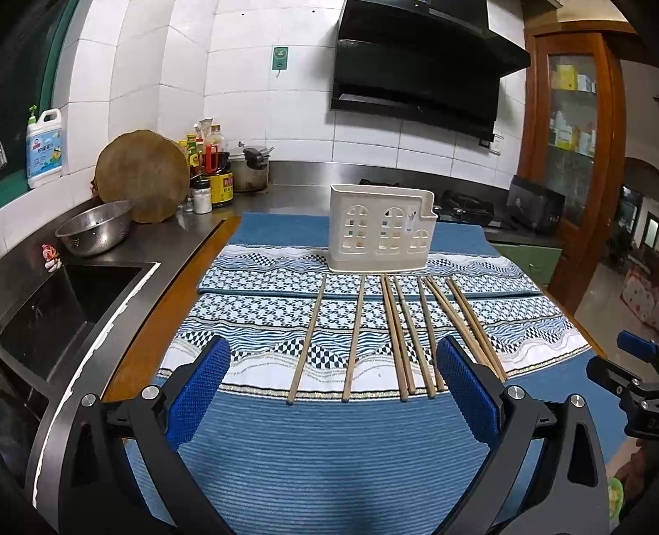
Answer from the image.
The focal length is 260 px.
The distance between the lens and the white plastic utensil holder seen at x=379, y=230 is 41.4 cm.
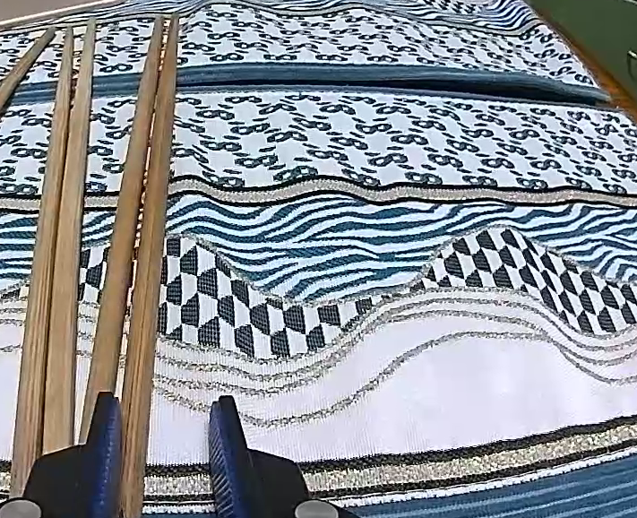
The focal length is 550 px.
The distance between the lens and the spot at pixel x=236, y=189 is 18.7 cm.
